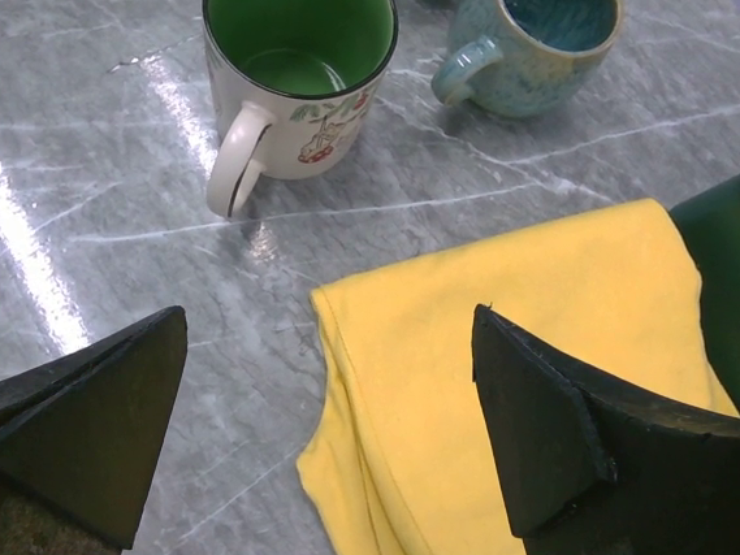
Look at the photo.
**Question:** Would rotating the camera to the left push the cup further from the centre of view?
A. no
B. yes
**Answer:** B.

**Question:** Would shifting the gripper to the left, as the camera sees it, shrink its sideways misalignment with the cup?
A. yes
B. no
**Answer:** B.

**Question:** Scanning the camera image from right to left, does the darker teal mug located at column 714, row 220 show up earlier than the gripper?
A. yes
B. no
**Answer:** A.

**Question:** A person stands in front of the camera, facing it. Which of their hands, right or left, is farther from the darker teal mug?
A. right
B. left
**Answer:** A.

